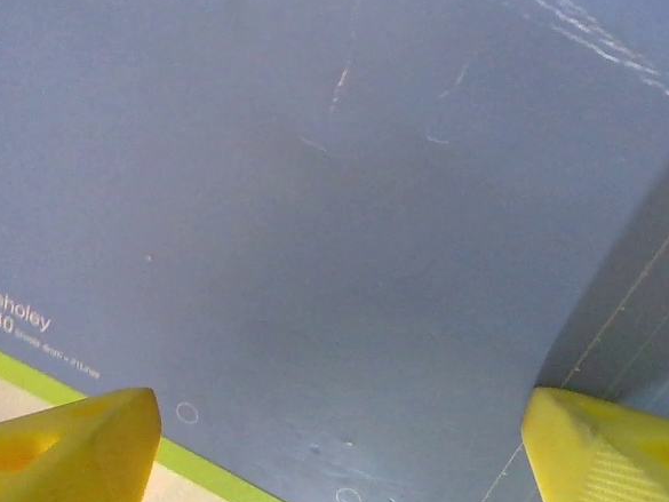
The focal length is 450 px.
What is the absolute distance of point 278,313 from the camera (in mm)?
100

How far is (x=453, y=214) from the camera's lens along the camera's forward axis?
83 millimetres

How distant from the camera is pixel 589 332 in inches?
3.23

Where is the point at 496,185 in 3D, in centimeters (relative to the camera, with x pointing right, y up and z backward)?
(2.9, 1.2, -8.0)

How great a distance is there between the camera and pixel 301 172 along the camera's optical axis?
89 mm

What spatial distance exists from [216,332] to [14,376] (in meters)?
0.077

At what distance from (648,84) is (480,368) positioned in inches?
2.28

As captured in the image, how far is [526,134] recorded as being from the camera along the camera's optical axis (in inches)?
3.00

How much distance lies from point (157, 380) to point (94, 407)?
0.037m

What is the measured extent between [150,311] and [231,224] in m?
0.034

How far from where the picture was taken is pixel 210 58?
8.7 cm

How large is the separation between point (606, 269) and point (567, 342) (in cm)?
1.6

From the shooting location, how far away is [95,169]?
4.05 inches

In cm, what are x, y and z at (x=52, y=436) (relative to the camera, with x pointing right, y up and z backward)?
(-4.5, -3.0, -7.2)

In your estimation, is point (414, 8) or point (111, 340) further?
point (111, 340)

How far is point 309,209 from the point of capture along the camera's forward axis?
9.1 cm

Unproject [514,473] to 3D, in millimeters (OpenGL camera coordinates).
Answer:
(39, -48, -96)

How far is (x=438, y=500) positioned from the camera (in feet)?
0.340

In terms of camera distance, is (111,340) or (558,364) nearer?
(558,364)

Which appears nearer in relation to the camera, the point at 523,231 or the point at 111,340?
the point at 523,231

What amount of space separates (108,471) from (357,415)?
0.168 ft
